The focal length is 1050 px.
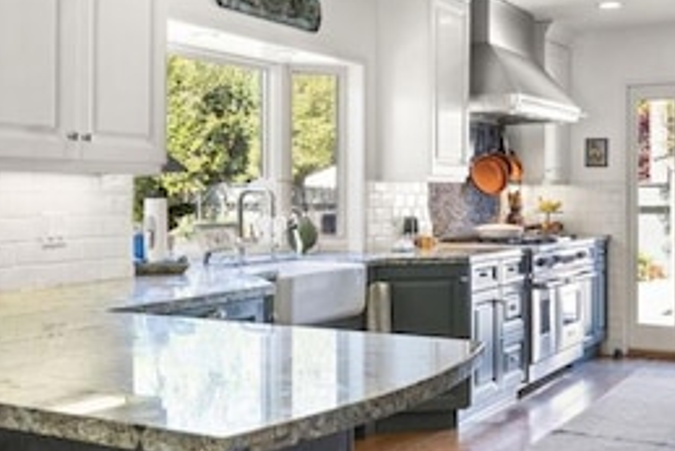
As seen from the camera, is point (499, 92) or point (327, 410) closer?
point (327, 410)

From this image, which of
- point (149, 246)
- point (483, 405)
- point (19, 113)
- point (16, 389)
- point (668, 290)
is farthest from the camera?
point (668, 290)

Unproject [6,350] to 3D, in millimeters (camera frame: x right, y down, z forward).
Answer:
(-698, 263, 2194)

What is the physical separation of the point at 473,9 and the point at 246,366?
197 inches

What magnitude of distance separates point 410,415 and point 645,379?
227 centimetres

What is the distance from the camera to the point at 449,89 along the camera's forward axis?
6.13 m

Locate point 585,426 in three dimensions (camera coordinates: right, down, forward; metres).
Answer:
(1.28, 1.04, 5.53)

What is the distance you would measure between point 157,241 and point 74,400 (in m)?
2.99

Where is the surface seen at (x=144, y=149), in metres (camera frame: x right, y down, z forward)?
(-0.67, -0.26, 3.64)

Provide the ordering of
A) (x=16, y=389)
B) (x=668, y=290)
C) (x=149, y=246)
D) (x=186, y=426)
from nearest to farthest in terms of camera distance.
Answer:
(x=186, y=426) → (x=16, y=389) → (x=149, y=246) → (x=668, y=290)

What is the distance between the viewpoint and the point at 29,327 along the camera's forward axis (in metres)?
2.62

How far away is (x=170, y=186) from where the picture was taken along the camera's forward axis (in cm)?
493

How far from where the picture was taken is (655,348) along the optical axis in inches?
312

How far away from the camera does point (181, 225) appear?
4.98m

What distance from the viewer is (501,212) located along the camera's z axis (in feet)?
25.6

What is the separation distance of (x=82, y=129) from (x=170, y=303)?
0.63 meters

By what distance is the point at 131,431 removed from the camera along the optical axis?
1483 millimetres

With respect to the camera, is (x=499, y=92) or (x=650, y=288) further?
(x=650, y=288)

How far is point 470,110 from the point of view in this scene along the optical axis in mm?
6450

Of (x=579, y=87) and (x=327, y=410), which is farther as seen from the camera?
(x=579, y=87)

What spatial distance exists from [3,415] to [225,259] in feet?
11.0

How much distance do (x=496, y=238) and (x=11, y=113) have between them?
4.26 meters

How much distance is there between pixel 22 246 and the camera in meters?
3.49
